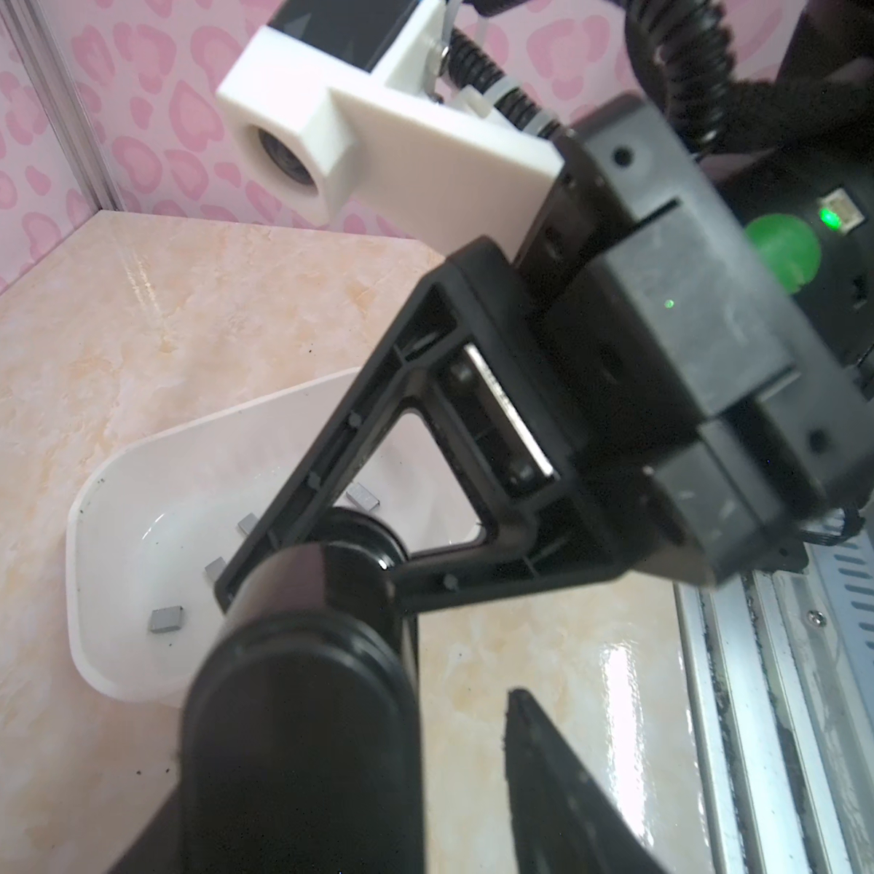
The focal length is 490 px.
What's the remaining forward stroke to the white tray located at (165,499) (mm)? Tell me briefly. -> About 244 millimetres.
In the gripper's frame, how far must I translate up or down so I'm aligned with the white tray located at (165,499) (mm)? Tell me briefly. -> The gripper should go 113 millimetres down.
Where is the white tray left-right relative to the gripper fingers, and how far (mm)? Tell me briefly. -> It comes to 156 millimetres left.
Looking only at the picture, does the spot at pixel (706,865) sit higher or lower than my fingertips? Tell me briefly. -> In the picture, the spot at pixel (706,865) appears lower than the fingertips.
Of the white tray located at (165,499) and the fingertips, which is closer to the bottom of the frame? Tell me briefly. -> The fingertips are nearer the bottom of the frame than the white tray located at (165,499).
